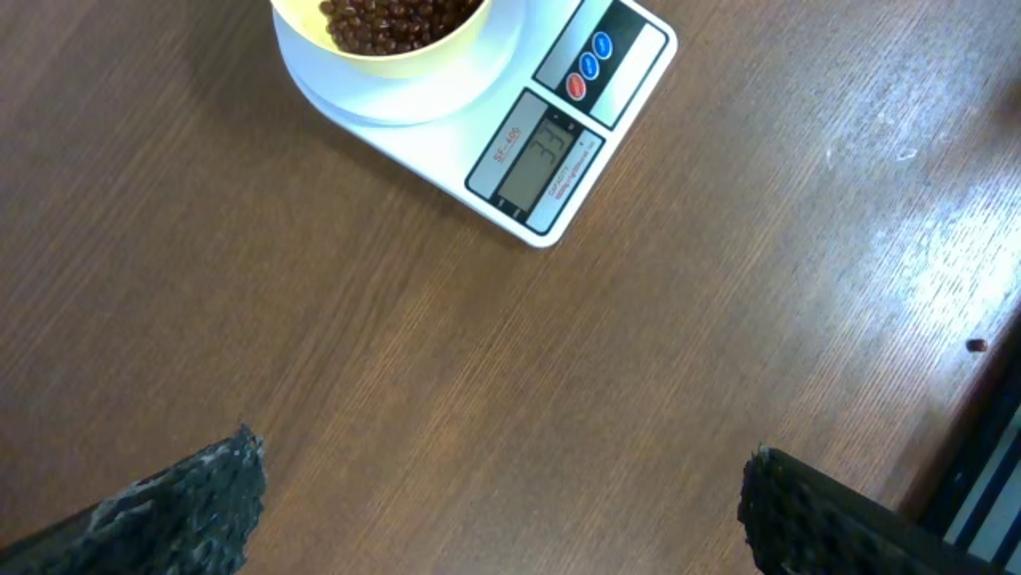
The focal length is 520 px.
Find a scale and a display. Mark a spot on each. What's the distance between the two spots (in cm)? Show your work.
Scale: at (504, 126), depth ≈ 29.4 cm
Display: at (551, 142), depth ≈ 29.6 cm
Gap in the image plane ≈ 2.8 cm
Depth gap = 29.6 - 29.4 = 0.2 cm
Total distance = √(gap in the image plane² + depth gap²) = √(2.8² + 0.2²) = 2.8 cm
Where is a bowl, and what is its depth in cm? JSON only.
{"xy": [409, 64], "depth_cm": 24.8}
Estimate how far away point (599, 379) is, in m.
0.30
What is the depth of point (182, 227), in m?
0.32
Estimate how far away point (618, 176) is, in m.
0.31
